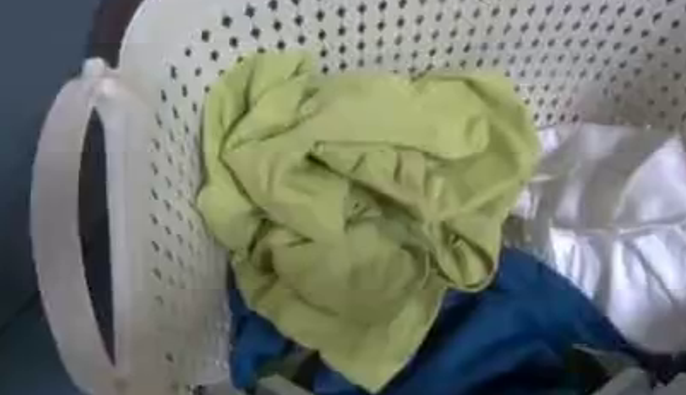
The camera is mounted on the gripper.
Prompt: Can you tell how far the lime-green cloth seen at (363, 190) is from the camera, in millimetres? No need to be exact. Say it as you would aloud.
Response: Three hundred twenty-five millimetres.

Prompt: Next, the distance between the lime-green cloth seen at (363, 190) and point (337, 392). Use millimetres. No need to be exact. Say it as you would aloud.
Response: One hundred fifteen millimetres.

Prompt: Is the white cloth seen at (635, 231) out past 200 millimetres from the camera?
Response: Yes.

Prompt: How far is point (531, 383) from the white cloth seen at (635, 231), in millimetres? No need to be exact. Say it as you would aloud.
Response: One hundred eleven millimetres.

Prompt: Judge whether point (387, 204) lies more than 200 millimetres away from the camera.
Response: Yes.

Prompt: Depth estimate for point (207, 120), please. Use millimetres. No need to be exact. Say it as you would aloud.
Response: Three hundred twenty-one millimetres.

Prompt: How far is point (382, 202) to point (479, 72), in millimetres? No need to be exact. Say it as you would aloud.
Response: One hundred fourteen millimetres.

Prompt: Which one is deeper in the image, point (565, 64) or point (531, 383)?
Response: Point (565, 64).

